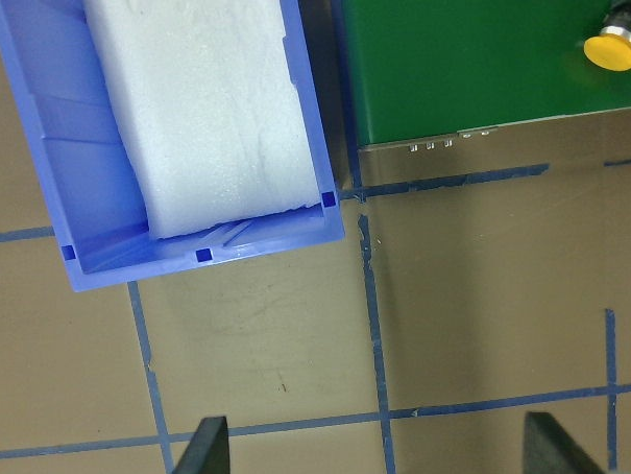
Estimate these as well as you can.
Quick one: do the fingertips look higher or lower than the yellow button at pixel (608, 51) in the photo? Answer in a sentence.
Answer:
The fingertips are lower in the photo.
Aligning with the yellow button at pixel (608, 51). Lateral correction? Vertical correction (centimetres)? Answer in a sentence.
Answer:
You point straight at the yellow button at pixel (608, 51) after moving 19.0 cm right and 18.3 cm up.
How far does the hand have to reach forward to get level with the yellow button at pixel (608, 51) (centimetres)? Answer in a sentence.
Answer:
Measured along the approach axis, the fingertips are short of the yellow button at pixel (608, 51) by 22.2 cm.
